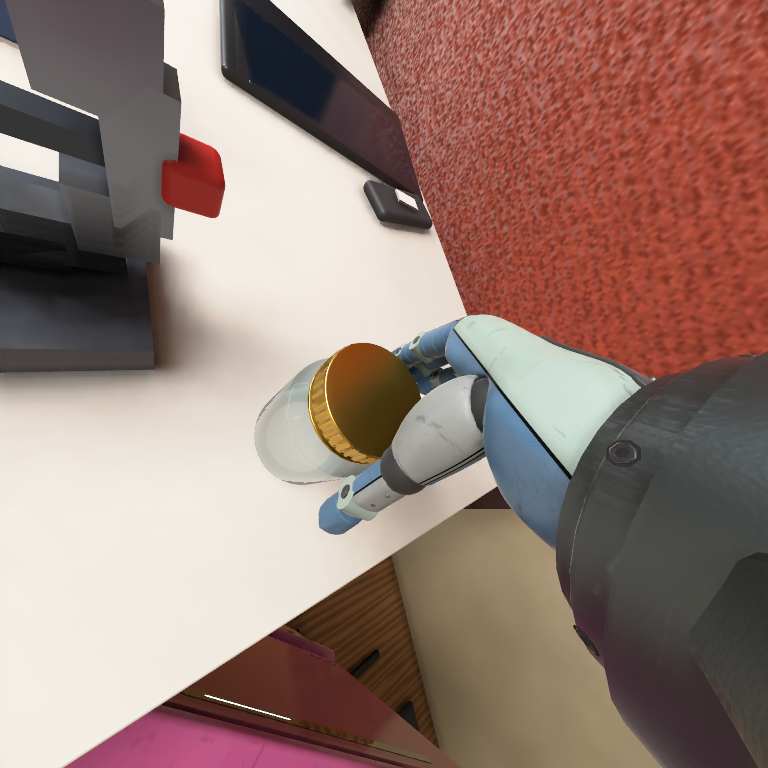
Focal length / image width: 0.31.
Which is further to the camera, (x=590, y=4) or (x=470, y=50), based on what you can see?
(x=470, y=50)

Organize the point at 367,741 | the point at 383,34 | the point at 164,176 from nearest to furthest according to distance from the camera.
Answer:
the point at 164,176, the point at 367,741, the point at 383,34

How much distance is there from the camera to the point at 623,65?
34.1cm

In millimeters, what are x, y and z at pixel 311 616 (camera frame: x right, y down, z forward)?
(-216, 694, 810)

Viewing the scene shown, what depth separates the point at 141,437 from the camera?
155 millimetres

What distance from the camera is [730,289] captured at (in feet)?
0.951

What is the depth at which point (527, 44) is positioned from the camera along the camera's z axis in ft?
1.378

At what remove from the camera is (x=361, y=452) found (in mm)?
123

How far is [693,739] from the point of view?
2.6 cm

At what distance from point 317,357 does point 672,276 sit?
0.421 meters

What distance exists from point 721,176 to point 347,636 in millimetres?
1252

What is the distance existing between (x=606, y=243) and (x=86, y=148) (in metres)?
0.495

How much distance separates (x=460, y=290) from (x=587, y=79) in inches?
12.18

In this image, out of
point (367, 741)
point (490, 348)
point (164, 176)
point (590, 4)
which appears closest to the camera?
point (490, 348)

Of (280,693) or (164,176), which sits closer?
(164,176)

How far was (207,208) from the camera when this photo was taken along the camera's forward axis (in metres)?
0.122

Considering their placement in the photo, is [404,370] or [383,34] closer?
[404,370]

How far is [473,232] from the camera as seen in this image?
19.88 inches

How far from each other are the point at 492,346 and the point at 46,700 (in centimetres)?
22.3

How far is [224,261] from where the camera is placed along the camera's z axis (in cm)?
22.2

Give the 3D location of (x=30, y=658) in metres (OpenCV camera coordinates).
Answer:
(-0.145, 0.113, 0.111)

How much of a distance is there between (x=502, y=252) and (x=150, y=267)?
483mm

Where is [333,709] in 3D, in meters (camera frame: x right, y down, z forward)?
(-0.067, 0.434, 0.361)
